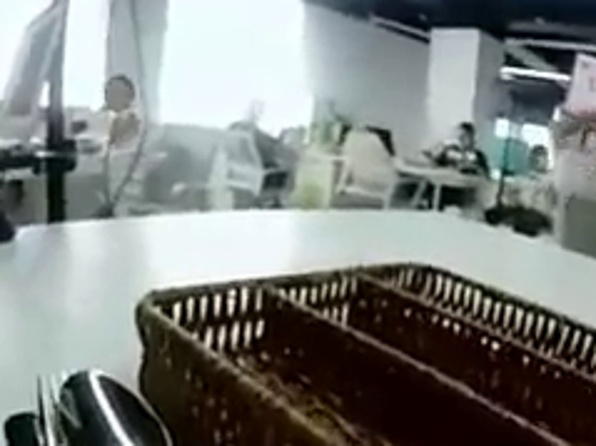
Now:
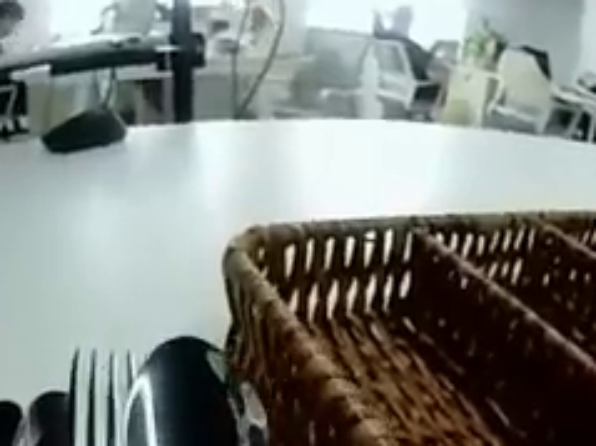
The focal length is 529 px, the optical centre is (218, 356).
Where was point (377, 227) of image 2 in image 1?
[236, 287]
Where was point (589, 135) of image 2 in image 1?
[434, 203]
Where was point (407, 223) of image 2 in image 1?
[257, 282]
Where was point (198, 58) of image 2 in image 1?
[70, 162]
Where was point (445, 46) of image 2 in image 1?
[292, 132]
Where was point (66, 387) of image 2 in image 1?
[33, 406]
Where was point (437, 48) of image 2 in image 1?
[285, 135]
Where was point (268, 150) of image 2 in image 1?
[139, 243]
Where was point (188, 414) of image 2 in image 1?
[128, 406]
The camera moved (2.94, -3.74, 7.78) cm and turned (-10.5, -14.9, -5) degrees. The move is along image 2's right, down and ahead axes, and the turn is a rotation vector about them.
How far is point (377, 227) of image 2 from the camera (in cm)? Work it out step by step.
In image 1: (236, 287)
Lens distortion: too large to triangulate
Depth ≈ 20.1 cm
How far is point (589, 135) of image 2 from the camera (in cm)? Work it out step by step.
In image 1: (434, 203)
Lens distortion: too large to triangulate
Depth ≈ 277.0 cm
